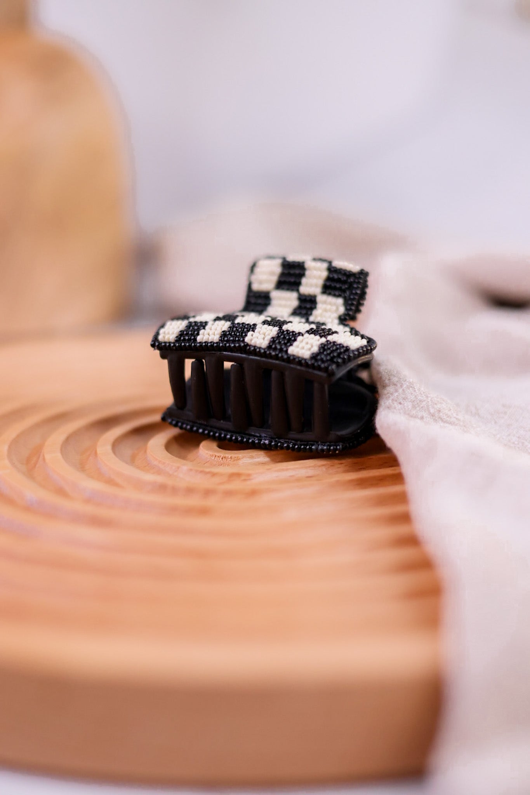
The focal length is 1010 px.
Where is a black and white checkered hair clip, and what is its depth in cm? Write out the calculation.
Position in the image: (277, 361)
Opposite edges: (162, 415), (356, 330)
Span in pixels = √((356 - 162)² + (415 - 330)²) = 212 px
Real span ≈ 6.1 cm
Depth = focal length × real span / span in pixels = 1010 × 6.1 / 212 = 29.1 cm
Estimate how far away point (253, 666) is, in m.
0.211
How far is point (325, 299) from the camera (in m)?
0.304
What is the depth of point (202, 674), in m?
0.211
